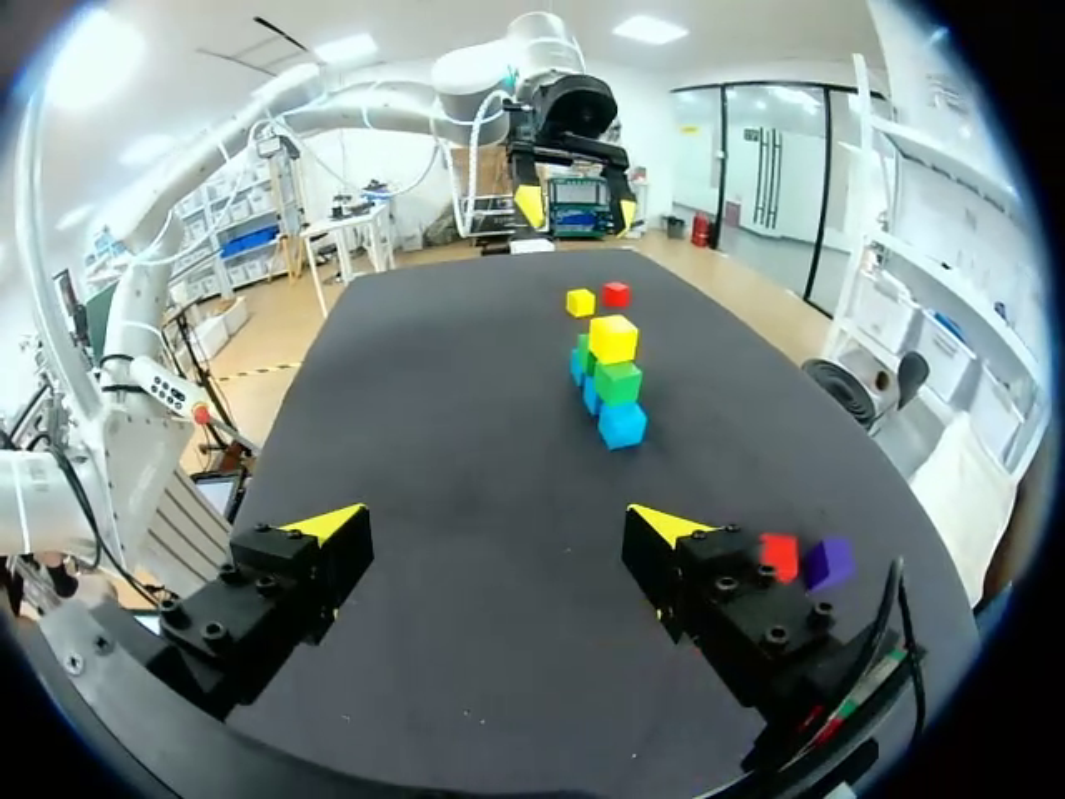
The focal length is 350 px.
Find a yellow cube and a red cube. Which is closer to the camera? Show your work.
Yellow cube: pixel (611, 337), depth ≈ 27.4 cm
Red cube: pixel (616, 292), depth ≈ 50.6 cm
Compare the depths: 27.4 < 50.6
Closer to the camera: yellow cube
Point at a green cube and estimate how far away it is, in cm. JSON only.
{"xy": [619, 382], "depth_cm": 27.4}
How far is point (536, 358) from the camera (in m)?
0.41
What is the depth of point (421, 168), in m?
3.49
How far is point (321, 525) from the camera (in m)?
0.08
